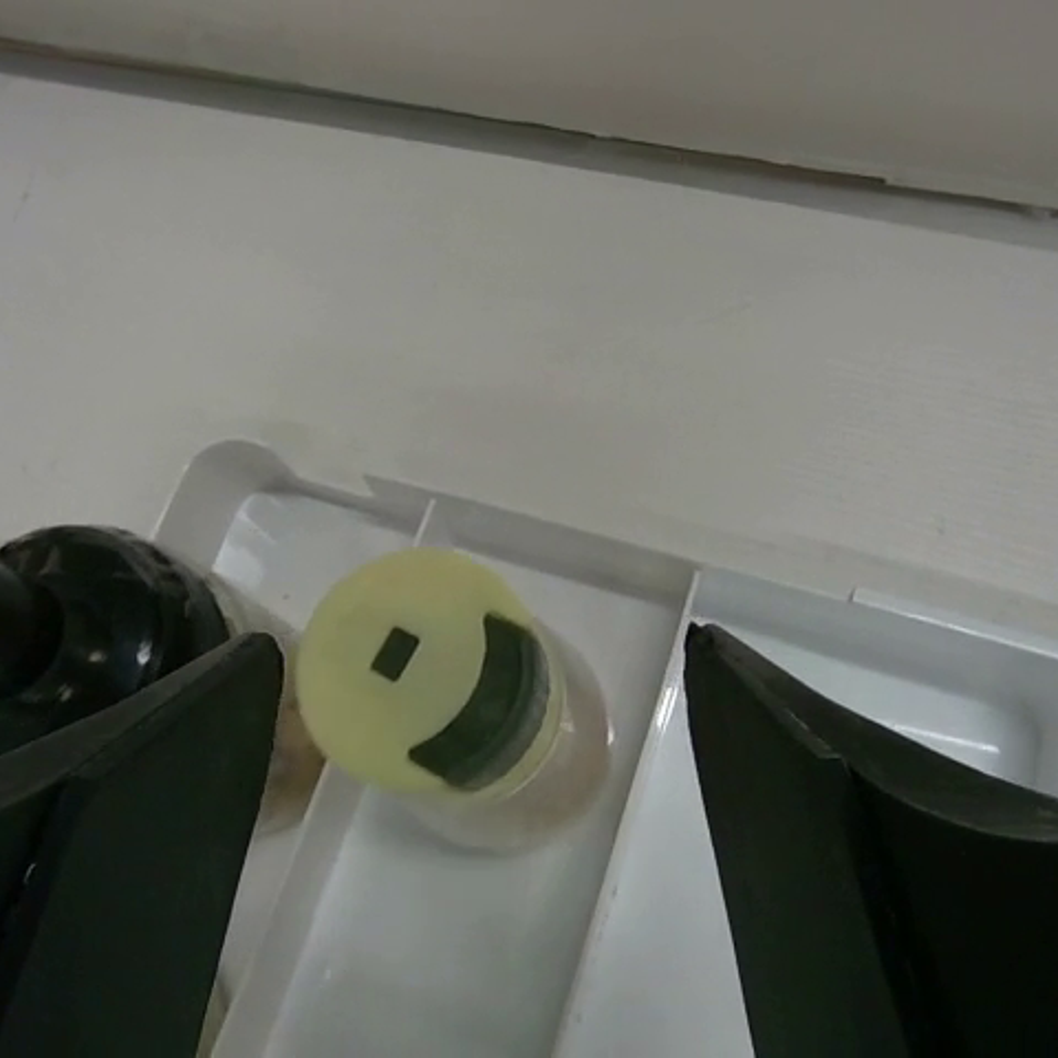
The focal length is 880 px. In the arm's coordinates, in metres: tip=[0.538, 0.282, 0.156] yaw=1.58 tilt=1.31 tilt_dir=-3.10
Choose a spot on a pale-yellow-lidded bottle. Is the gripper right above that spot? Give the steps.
Pale-yellow-lidded bottle: at (435, 688)
Going straight down, the gripper lands at: (489, 662)
Offset right in the picture ~ -0.010 m
Offset up in the picture ~ -0.005 m
Picture right, in the arm's axes = (cos(yaw), sin(yaw)) = (cos(1.58), sin(1.58)) = (-0.009, 1.000)
Picture up, in the arm's axes = (-sin(yaw), cos(yaw)) = (-1.000, -0.009)
Move = offset right * picture right + offset up * picture up = -0.010 * (-0.009, 1.000) + (-0.005) * (-1.000, -0.009) = (0.005, -0.010) m
New position = tip + move = (0.538, 0.282) + (0.005, -0.010) = (0.543, 0.272) m
Length of the move = sqrt(0.005**2 + (-0.010)**2) = 0.011 m
Lined up (within 0.02 m)? 0.011 < 0.02, so yes
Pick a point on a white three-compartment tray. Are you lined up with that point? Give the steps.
White three-compartment tray: at (386, 942)
Going straight down, the gripper lands at: (489, 662)
Offset right in the picture ~ -0.048 m
Offset up in the picture ~ -0.047 m
Picture right, in the arm's axes = (cos(yaw), sin(yaw)) = (cos(1.58), sin(1.58)) = (-0.009, 1.000)
Picture up, in the arm's axes = (-sin(yaw), cos(yaw)) = (-1.000, -0.009)
Move = offset right * picture right + offset up * picture up = -0.048 * (-0.009, 1.000) + (-0.047) * (-1.000, -0.009) = (0.047, -0.048) m
New position = tip + move = (0.538, 0.282) + (0.047, -0.048) = (0.585, 0.234) m
Length of the move = sqrt(0.047**2 + (-0.048)**2) = 0.067 m
Lined up (within 0.02 m)? 0.067 >= 0.02, so no
